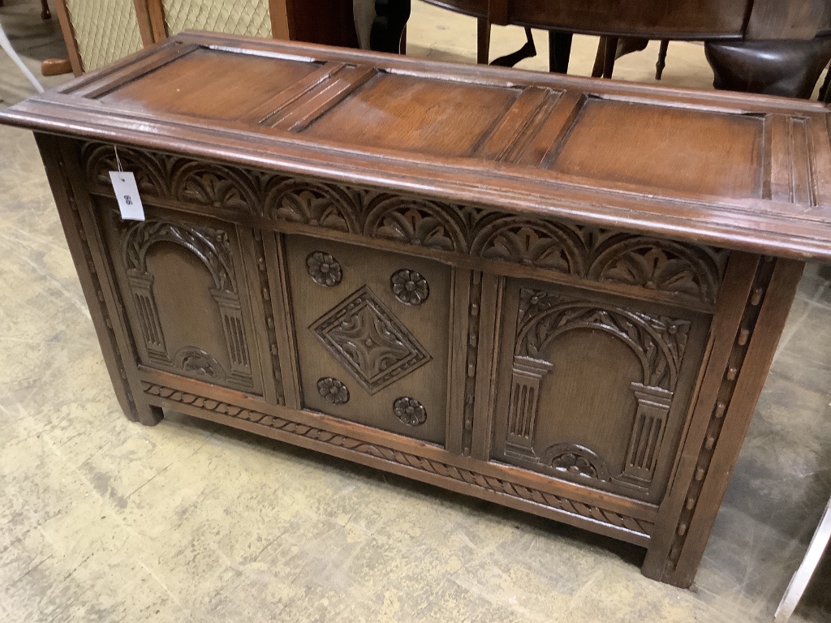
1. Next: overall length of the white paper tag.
0.08 m
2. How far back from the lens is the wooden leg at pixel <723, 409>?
1.45 m
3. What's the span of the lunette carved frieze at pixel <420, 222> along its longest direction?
0.91 m
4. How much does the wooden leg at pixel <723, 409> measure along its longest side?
0.47 m
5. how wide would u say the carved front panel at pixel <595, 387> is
0.32 m
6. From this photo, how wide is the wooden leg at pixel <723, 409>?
0.08 m
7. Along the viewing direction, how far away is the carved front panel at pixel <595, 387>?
1.52 m
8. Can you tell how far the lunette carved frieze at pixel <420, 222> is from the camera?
1.47 m
